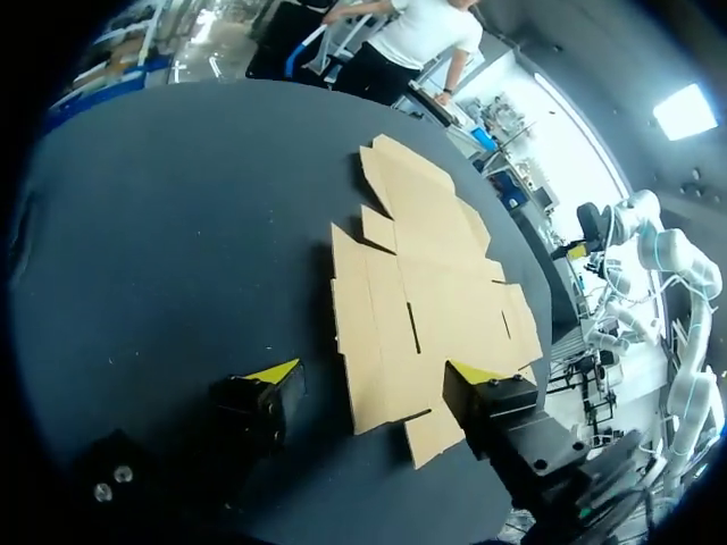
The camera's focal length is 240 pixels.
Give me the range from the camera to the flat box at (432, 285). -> Around 234 millimeters.
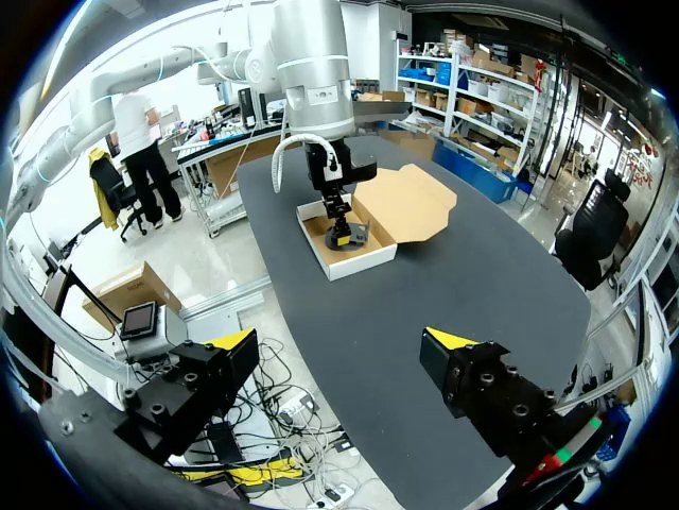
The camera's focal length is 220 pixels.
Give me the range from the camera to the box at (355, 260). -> Around 398 millimeters.
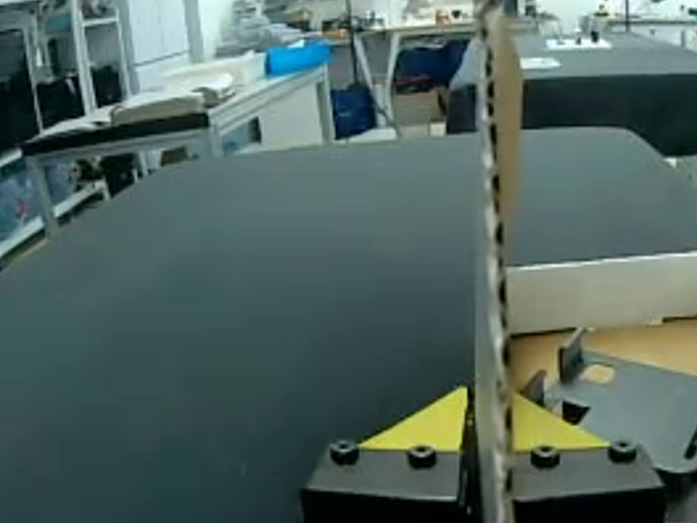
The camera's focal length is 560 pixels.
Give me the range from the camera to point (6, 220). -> Around 2626 millimeters.
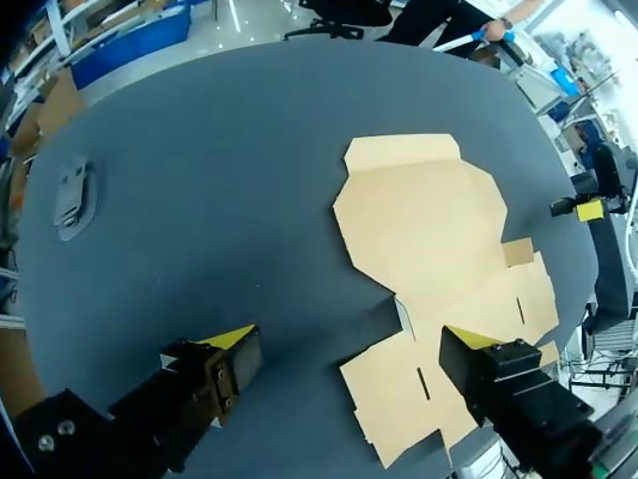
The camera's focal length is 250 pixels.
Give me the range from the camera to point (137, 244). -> Around 213 millimeters.
